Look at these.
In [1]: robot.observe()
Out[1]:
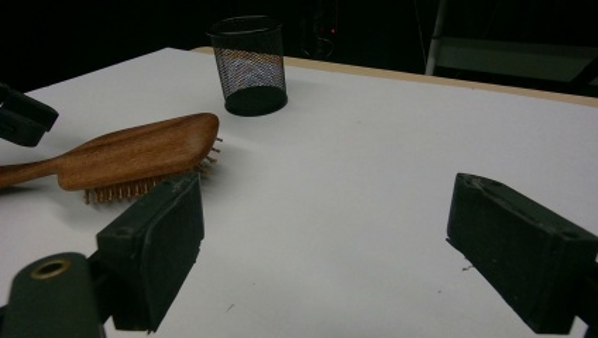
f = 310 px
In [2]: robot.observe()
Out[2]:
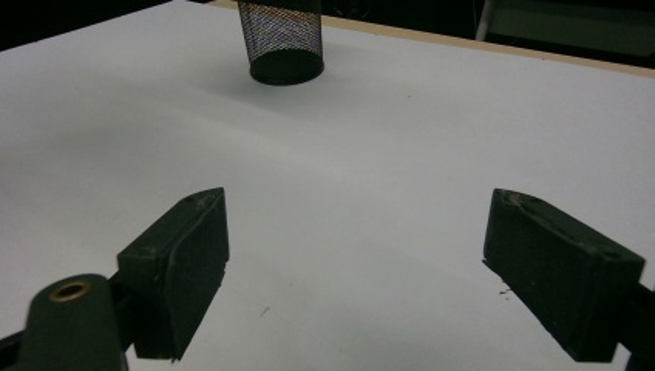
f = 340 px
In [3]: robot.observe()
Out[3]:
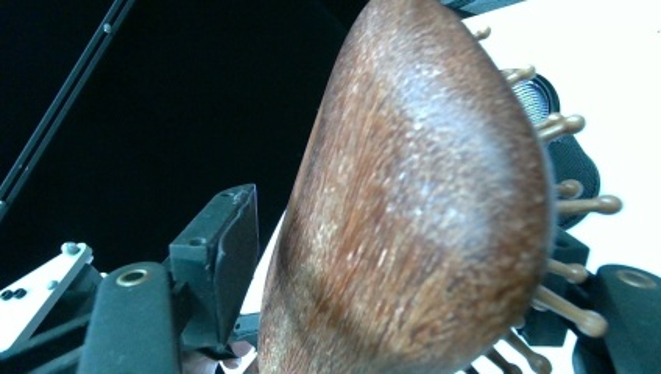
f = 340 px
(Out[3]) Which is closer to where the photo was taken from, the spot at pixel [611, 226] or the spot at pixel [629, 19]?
When the spot at pixel [611, 226] and the spot at pixel [629, 19] are compared by distance to the camera, the closer is the spot at pixel [611, 226].

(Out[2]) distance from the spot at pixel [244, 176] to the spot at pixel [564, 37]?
Measured point to point, the spot at pixel [244, 176] and the spot at pixel [564, 37] are 165.7 cm apart.

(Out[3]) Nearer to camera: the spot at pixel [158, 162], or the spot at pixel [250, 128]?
Between the spot at pixel [158, 162] and the spot at pixel [250, 128], the one that comes first in depth is the spot at pixel [158, 162].

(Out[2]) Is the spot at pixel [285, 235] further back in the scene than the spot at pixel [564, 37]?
No.

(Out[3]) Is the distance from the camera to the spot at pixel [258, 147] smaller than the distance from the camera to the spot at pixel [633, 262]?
No.

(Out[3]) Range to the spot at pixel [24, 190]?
The distance from the camera to the spot at pixel [24, 190] is 87.5 cm.

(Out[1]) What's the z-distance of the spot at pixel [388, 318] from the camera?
From where the picture was taken, the spot at pixel [388, 318] is about 16.8 cm away.

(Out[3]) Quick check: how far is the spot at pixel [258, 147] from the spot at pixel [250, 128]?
The spot at pixel [258, 147] and the spot at pixel [250, 128] sit about 7.5 cm from each other.

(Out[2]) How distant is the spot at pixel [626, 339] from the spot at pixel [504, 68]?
Measured in 3D, the distance from the spot at pixel [504, 68] to the spot at pixel [626, 339] is 35.5 cm.

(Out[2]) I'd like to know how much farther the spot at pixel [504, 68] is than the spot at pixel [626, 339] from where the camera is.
From the viewpoint, the spot at pixel [504, 68] is farther than the spot at pixel [626, 339] by approximately 29.1 cm.

